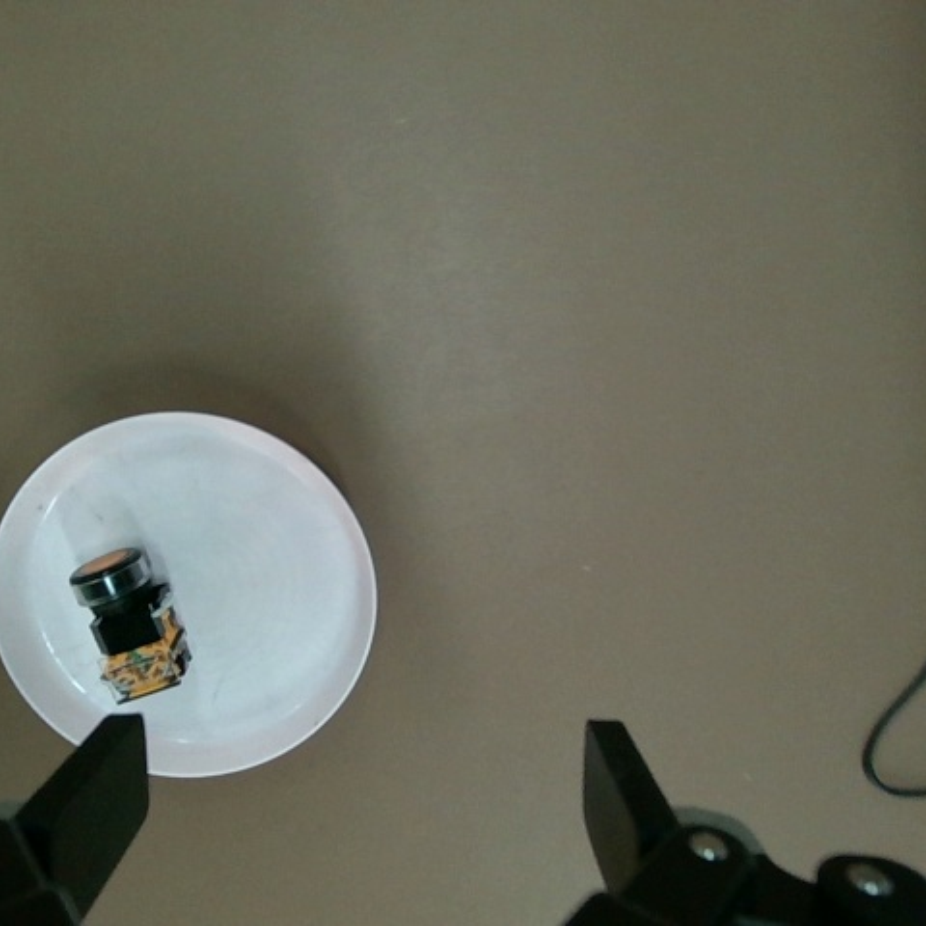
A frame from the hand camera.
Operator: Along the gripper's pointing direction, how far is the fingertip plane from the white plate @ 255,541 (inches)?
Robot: 8.2 inches
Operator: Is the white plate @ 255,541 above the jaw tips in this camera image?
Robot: yes
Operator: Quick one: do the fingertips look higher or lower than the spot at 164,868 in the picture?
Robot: higher
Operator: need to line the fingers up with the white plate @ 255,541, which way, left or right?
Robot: left
